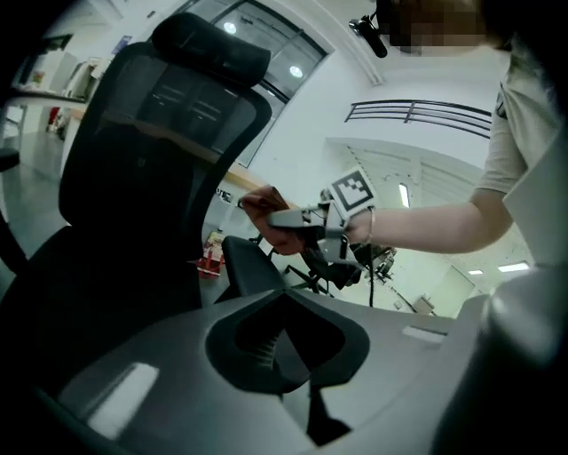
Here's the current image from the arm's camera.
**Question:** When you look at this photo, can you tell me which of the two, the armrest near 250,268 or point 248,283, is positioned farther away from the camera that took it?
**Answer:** armrest near 250,268

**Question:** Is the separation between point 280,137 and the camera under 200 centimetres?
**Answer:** no

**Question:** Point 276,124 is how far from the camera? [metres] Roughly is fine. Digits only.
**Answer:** 2.28

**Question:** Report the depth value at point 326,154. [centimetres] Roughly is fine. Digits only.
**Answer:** 296

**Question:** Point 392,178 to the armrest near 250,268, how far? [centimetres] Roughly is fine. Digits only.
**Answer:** 411

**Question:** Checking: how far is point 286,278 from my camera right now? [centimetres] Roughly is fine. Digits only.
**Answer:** 134

